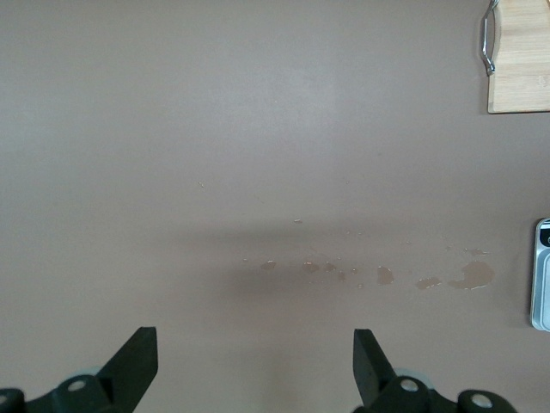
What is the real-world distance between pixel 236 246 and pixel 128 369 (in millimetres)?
474

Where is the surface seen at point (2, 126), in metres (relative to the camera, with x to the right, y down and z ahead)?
(-0.474, -0.145, 0.568)

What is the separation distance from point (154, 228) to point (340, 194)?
0.334 meters

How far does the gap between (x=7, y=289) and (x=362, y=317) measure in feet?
2.174

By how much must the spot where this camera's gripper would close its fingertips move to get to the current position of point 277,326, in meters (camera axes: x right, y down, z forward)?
(0.009, 0.153, 0.453)

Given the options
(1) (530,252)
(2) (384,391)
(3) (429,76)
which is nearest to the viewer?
(2) (384,391)

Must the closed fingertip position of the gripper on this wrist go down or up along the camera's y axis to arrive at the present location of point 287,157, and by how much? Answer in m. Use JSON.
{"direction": "up", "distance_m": 0.151}

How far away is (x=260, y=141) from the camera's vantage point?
1.848 ft

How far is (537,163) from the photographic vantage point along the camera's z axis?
55.8cm

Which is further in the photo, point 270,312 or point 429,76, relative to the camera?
point 270,312

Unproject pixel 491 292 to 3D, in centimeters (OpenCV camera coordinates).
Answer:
(38.7, 15.0, 59.8)

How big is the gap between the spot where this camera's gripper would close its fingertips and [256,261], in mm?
436

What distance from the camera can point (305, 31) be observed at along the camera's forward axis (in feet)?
1.746

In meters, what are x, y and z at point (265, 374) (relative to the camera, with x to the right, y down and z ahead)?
(-0.022, 0.314, 0.634)

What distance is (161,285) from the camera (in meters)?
0.610

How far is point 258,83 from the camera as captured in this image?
54.8 cm

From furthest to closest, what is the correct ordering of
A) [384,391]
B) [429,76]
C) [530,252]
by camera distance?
[530,252]
[429,76]
[384,391]

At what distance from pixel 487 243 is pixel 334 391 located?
394 mm

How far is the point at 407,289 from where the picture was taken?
1.971 feet

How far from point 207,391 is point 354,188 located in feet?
1.568

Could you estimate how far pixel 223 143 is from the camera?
56.5 centimetres

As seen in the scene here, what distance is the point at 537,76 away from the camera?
1.735 feet

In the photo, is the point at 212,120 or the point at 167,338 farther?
the point at 167,338

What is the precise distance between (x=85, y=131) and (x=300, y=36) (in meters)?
0.395

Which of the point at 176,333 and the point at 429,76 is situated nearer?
the point at 429,76

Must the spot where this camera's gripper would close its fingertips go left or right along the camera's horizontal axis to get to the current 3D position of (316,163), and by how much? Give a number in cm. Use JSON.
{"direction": "right", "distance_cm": 7.7}

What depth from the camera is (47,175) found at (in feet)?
1.905
